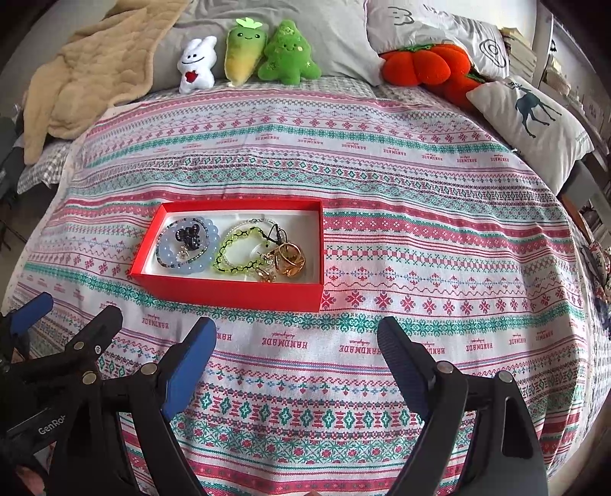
**The point at (369, 435) — depth, in inches? A rough figure will do. Spell it out.**
Six inches.

**What is the distance between the camera and the point at (327, 201), in inches? A rough figure will do. Spell it out.**
Eleven inches.

**Please report the distance between the lens and the point at (333, 181). Use inches. A rough figure will do. Spell it out.**
Twelve inches.

**Using depth, how far is the point at (332, 157) from the point at (327, 201), in inches? A rough figure will do. Spell it out.**
Four inches.

**camera to the point at (155, 303) distance pls
Use inches. A rough figure will do. Spell it out.**
Nine inches.

**What's the depth of the point at (213, 82) in this frame, in inches? A rough figure will do. Spell it out.**
Twenty inches.

